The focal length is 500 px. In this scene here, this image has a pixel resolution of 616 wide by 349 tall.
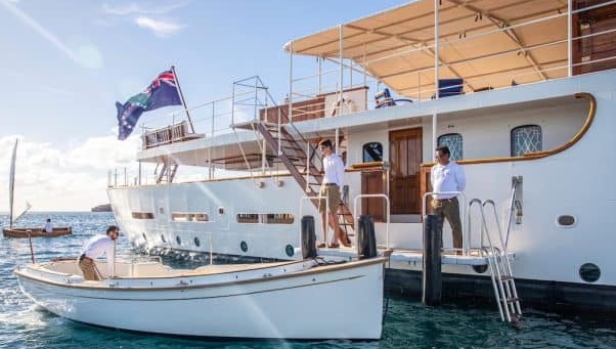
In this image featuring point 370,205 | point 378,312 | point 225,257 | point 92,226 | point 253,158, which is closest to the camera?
point 378,312

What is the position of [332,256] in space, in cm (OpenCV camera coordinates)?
(47, 161, 983)

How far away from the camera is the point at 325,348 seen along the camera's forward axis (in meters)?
7.16

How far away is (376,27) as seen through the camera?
12.6 metres

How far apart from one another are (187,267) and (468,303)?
9.07m

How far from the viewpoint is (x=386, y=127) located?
12.2 metres

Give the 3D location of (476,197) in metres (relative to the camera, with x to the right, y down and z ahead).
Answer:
(3.28, 0.44, 9.80)

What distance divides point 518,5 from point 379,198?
561 centimetres

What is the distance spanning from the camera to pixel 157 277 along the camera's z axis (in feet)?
26.0

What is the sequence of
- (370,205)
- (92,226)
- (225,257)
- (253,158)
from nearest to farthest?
(370,205)
(225,257)
(253,158)
(92,226)

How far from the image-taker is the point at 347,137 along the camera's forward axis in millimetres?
12984

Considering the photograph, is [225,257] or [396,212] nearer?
[396,212]

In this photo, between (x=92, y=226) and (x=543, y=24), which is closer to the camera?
(x=543, y=24)

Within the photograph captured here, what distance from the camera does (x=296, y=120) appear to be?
14300 millimetres

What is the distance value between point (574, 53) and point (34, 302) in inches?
474

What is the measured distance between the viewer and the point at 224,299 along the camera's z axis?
294 inches

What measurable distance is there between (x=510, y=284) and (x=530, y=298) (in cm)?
44

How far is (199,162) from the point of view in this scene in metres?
19.4

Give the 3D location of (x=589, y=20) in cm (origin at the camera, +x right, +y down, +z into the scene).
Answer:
(550, -300, 988)

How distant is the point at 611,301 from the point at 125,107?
1786 cm

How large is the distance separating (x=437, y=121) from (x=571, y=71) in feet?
9.61

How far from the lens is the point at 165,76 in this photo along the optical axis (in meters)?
19.6

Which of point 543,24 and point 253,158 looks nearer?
point 543,24
